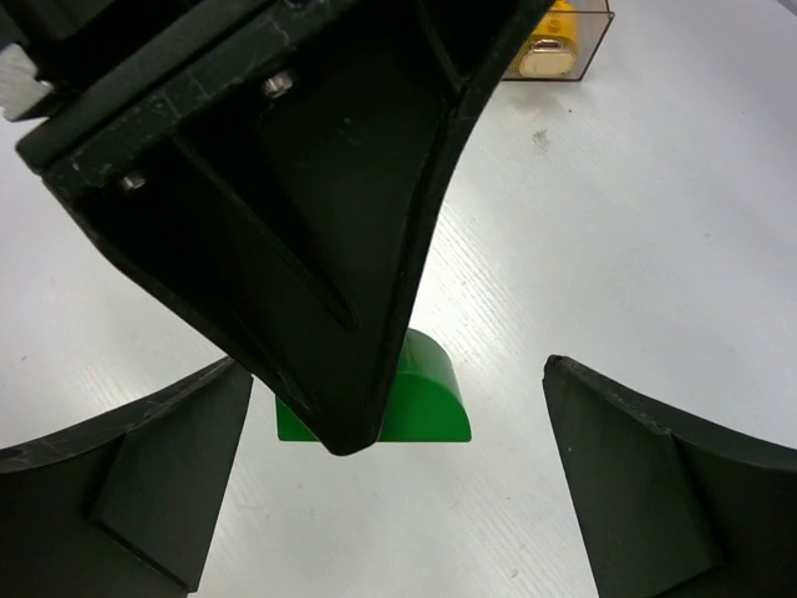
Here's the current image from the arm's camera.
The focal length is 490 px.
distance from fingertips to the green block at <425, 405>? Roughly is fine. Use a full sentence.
The straight-line distance between the gripper tips and the green block at <425, 405> is 3 centimeters.
